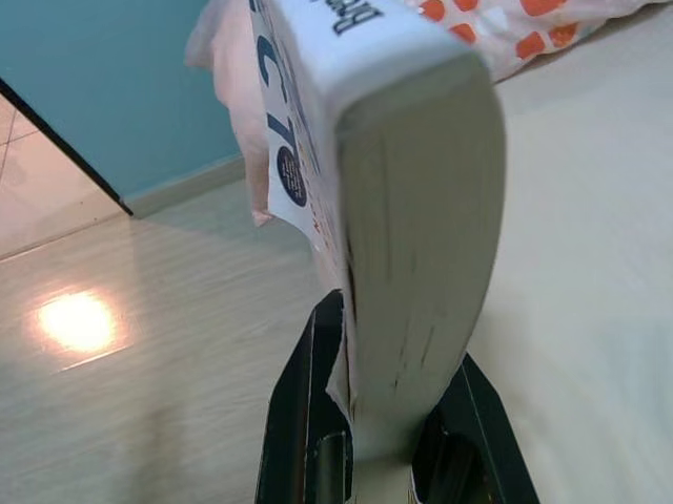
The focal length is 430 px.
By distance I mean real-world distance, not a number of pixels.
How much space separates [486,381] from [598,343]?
0.676 ft

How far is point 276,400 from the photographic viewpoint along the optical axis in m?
0.066

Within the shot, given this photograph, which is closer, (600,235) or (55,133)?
(600,235)

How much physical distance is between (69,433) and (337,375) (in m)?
1.008

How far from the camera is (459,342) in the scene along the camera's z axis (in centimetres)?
6.1

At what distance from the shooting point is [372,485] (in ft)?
0.248

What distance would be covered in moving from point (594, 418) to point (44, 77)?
101.1 centimetres

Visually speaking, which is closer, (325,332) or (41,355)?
(325,332)

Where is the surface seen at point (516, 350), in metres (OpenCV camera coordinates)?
(0.102, 0.061, 0.242)

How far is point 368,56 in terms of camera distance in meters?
0.048

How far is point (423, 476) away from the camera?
7.2 cm

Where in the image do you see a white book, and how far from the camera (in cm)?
[400,189], 5.0 cm

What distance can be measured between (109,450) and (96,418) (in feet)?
0.256

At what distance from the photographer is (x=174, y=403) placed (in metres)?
0.838

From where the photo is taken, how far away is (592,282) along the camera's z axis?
0.856 ft

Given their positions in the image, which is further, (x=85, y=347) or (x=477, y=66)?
(x=85, y=347)

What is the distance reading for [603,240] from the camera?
0.279m

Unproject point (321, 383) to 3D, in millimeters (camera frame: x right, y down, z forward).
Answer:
(-3, 23, 68)
